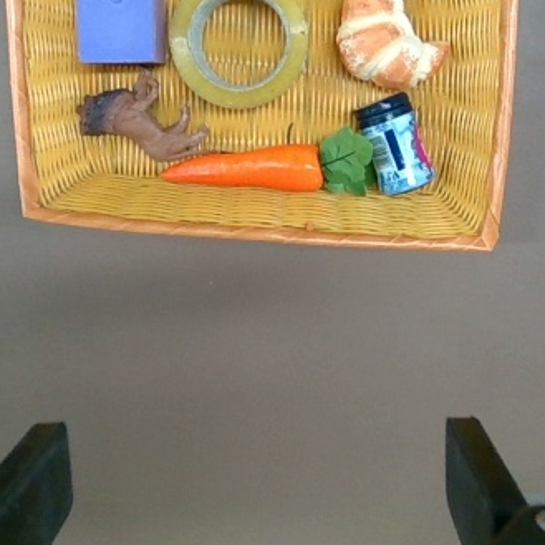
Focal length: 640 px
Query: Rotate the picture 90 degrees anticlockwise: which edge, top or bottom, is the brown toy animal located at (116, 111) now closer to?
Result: Bottom.
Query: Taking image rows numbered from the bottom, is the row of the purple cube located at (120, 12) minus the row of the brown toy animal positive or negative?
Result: Positive.
